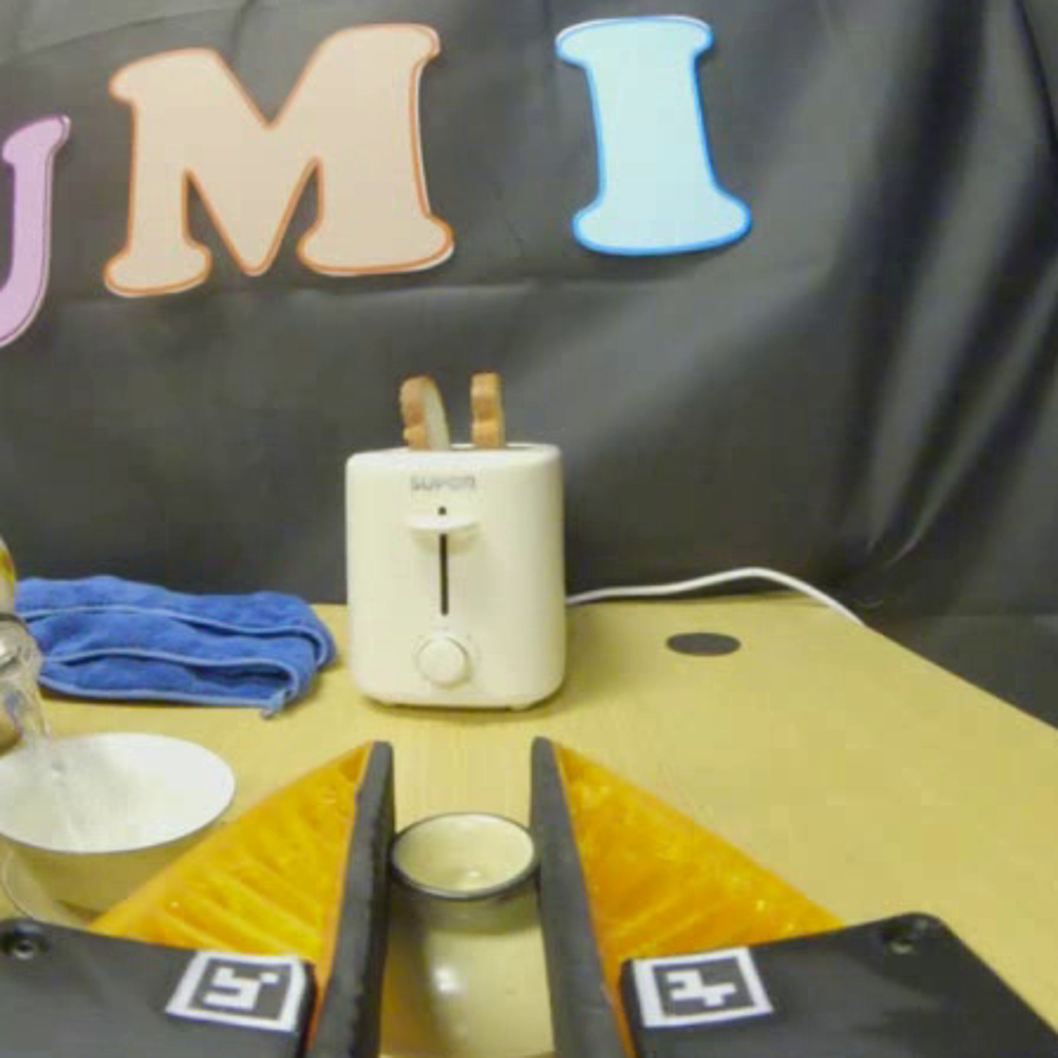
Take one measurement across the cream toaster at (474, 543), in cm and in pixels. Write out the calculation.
Real size ≈ 13.8 cm
Opposite edges: (343, 548), (562, 541)
Apparent size = √((562 - 343)² + (548 - 541)²) = 219 px
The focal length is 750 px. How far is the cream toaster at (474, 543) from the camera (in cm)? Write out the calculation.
Distance from the camera = focal length × real size / apparent size = 750 × 13.8 / 219 = 47.3 cm
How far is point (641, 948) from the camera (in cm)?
7.5
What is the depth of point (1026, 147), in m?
0.644
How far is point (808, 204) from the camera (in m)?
0.703
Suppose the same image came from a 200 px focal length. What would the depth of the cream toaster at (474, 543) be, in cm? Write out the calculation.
Distance from the camera = focal length × real size / apparent size = 200 × 13.8 / 219 = 12.6 cm
